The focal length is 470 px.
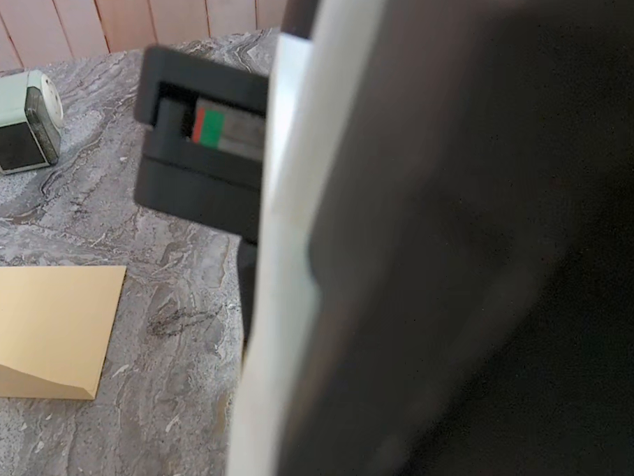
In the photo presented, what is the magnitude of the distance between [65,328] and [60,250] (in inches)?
3.01

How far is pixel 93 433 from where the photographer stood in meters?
0.264

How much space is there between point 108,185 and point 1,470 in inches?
9.60

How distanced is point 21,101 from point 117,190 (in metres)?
0.110

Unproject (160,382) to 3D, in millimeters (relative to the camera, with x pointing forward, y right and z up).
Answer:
(290, -103, -89)

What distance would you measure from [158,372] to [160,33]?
469mm

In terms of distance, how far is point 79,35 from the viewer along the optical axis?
0.593 metres

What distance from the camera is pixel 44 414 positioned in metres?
0.270

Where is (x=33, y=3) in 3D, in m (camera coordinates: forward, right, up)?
(0.559, -0.341, 0.261)

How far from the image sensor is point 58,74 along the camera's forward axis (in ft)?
1.755

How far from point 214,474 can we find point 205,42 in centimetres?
48.2

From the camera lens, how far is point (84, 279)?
34.1cm

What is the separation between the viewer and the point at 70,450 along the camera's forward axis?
256 millimetres

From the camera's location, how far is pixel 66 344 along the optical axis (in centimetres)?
30.4

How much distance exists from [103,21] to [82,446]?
0.514 m

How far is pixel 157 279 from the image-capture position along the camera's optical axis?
346 mm

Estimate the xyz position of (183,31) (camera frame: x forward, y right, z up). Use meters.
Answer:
(0.626, -0.175, 0.243)

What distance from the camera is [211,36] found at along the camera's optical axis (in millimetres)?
639
